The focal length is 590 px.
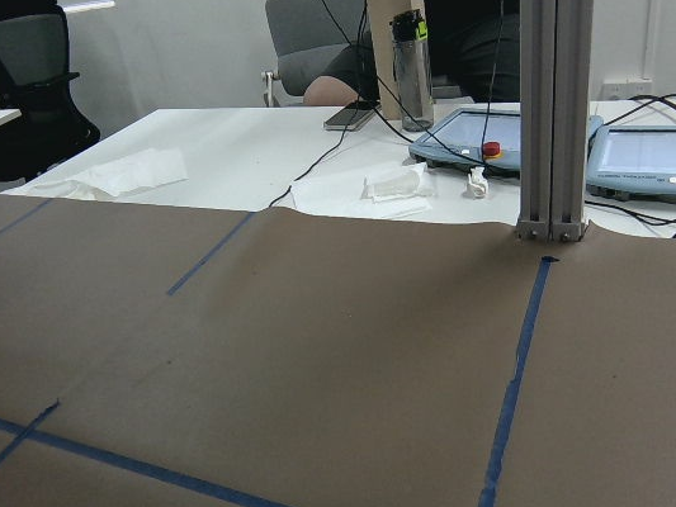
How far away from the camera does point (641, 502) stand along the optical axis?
1.217ft

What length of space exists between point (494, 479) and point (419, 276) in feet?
0.846

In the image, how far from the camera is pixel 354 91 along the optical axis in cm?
147.3

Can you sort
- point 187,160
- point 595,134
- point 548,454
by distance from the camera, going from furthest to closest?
point 187,160 → point 595,134 → point 548,454

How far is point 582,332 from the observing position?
0.509 metres

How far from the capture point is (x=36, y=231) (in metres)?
0.899

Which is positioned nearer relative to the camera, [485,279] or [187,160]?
[485,279]

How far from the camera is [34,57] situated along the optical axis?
9.059 ft

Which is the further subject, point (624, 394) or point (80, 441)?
point (80, 441)

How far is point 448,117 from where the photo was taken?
3.874 feet

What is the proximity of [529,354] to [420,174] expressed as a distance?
0.561 metres

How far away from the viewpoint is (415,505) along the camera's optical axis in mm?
400

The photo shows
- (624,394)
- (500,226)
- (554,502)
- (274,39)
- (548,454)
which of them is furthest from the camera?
(274,39)

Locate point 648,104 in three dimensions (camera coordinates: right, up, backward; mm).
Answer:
(603, 290, -1128)

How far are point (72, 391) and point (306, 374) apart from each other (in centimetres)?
23.1

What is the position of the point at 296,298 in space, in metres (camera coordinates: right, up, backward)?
(-0.045, -0.049, -0.632)

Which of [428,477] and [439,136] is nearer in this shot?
[428,477]

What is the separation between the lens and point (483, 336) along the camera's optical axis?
1.737 ft

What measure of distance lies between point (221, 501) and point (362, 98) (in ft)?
3.825

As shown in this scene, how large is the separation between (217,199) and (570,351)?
0.782 m

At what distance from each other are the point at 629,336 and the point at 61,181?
46.92 inches

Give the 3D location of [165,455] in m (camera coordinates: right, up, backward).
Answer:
(-0.141, -0.165, -0.479)

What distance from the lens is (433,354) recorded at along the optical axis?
522 millimetres
